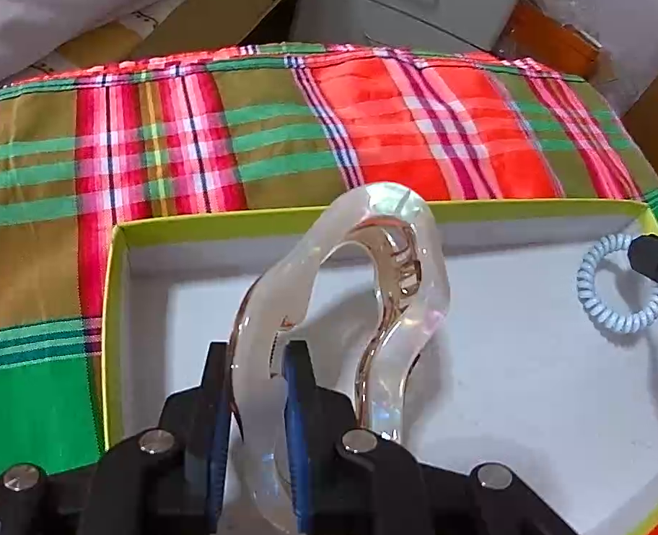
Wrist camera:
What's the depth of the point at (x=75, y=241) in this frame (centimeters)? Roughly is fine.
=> 14 centimeters
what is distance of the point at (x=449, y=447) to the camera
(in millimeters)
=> 152 millimeters
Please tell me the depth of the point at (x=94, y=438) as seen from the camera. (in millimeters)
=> 120 millimeters
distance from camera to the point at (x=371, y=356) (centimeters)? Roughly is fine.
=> 12 centimeters
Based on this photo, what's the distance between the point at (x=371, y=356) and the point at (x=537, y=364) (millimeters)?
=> 101 millimeters
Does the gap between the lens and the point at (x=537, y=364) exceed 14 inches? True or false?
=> false
